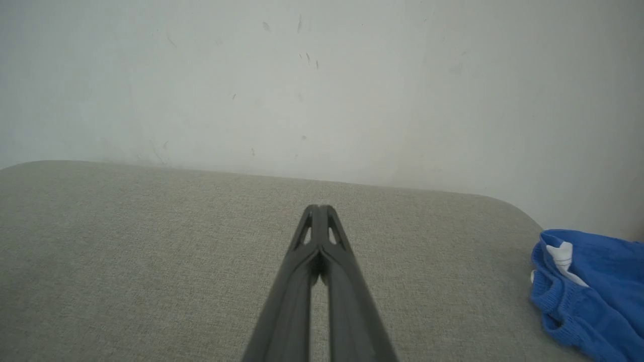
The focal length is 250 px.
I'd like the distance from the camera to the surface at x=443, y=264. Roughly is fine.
302 mm

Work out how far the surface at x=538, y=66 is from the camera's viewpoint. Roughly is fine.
437 mm

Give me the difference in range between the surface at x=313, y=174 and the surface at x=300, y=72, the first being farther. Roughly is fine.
124 mm

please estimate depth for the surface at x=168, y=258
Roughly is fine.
284 mm

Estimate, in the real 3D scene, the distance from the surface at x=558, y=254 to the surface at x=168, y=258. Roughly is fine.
416 mm

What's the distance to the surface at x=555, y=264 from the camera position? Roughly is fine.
248 mm

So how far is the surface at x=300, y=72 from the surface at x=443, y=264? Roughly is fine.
419 mm

